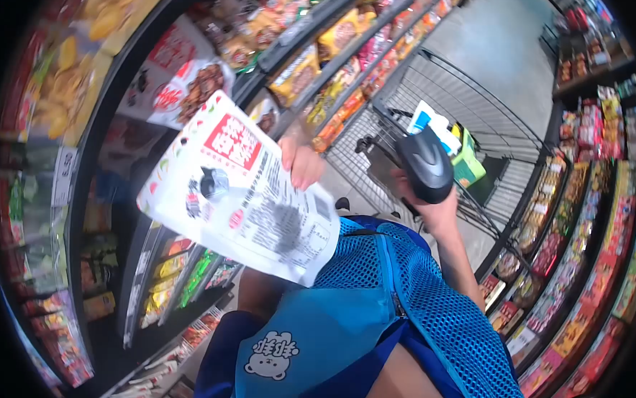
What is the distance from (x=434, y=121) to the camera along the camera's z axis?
0.846 meters

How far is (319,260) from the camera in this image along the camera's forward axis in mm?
298

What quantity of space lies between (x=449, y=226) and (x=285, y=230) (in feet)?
0.766

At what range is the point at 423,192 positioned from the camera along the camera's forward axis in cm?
26.7

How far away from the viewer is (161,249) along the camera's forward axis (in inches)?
18.67

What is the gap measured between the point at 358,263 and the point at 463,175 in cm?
74.8

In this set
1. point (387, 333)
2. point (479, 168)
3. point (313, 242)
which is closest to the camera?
point (387, 333)

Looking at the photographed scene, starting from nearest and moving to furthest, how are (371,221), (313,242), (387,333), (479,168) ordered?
(387,333), (313,242), (371,221), (479,168)

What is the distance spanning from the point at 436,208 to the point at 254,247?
9.59 inches

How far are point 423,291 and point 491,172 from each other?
2.709 ft

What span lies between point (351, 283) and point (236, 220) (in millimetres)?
169

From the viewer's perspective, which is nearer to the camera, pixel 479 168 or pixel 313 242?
pixel 313 242

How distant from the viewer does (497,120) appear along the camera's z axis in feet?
2.093

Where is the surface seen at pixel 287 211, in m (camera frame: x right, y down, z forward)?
(-0.035, 0.015, 0.258)

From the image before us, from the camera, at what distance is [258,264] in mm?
248

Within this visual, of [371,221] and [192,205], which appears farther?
[371,221]

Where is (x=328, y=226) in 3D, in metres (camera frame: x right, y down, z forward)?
(0.015, 0.039, 0.304)

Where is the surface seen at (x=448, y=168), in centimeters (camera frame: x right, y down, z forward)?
(16.9, -3.8, 24.9)

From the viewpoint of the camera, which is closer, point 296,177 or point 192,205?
point 192,205

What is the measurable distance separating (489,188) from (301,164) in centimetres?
86.9

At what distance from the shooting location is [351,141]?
4.511 feet

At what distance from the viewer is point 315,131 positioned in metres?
0.916

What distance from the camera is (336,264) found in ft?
1.102
